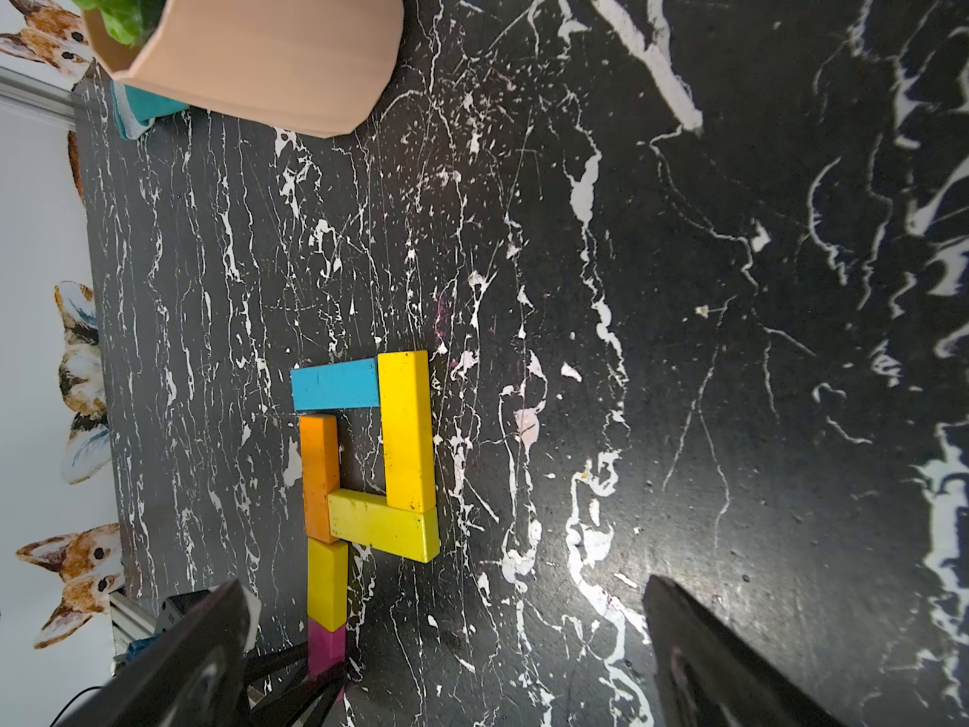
**Question:** Hey, how wide's the yellow block @ [396, 531] (m)? A rough figure will do. Return JSON.
**Answer:** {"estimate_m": 0.03}

**Question:** depth from camera for the teal block @ [340, 385]
Measure in m. A rough figure will do. Return JSON.
**Answer:** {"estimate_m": 0.28}

**Question:** between the magenta-pink block @ [327, 644] and the yellow block @ [396, 531] which is further from camera
Return JSON.
**Answer:** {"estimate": "magenta-pink block"}

